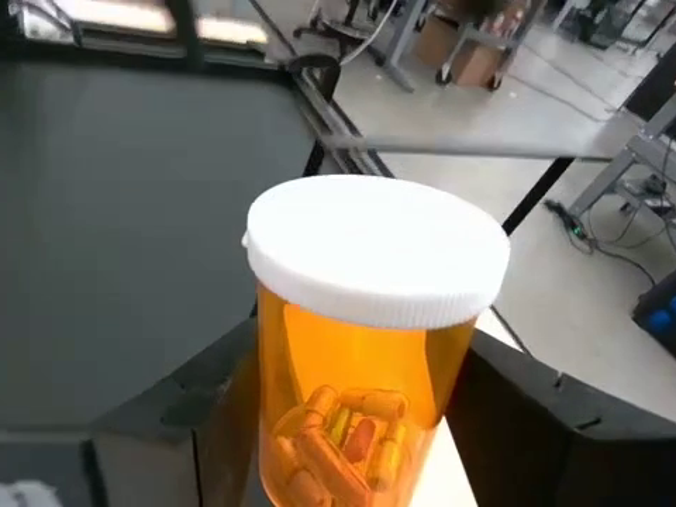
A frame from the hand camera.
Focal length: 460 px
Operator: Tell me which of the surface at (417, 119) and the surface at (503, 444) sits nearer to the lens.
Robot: surface at (503, 444)
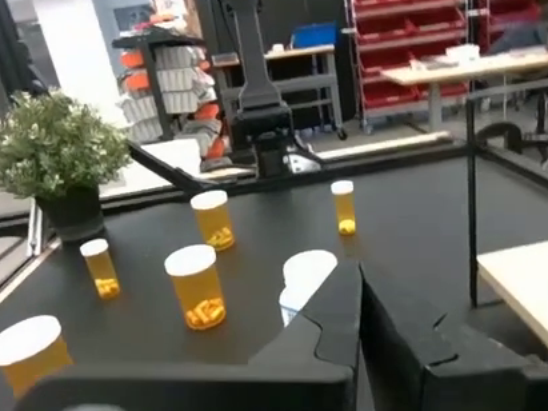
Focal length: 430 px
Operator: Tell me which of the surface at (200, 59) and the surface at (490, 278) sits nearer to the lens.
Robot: surface at (490, 278)
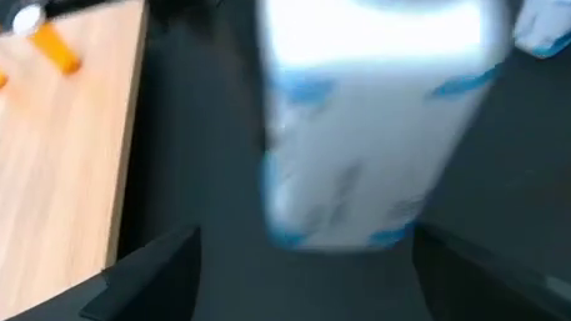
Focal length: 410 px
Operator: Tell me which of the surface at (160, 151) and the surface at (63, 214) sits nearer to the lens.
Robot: surface at (63, 214)
